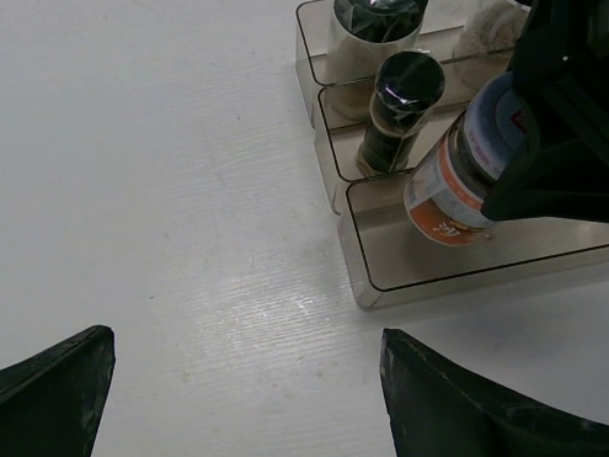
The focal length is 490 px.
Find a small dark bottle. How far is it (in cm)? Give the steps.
Position in the image: (411, 79)
Endpoints: (371, 109), (424, 121)
Apparent size = √((424 - 371)² + (121 - 109)²) = 54 px
Physical size ≈ 3.5 cm
Distance = focal length × physical size / apparent size = 490 × 3.5 / 54 = 31.8 cm
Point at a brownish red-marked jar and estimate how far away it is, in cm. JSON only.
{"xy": [447, 190], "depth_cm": 26.0}
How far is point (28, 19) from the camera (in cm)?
45.4
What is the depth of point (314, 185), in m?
0.394
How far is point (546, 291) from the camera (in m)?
0.361
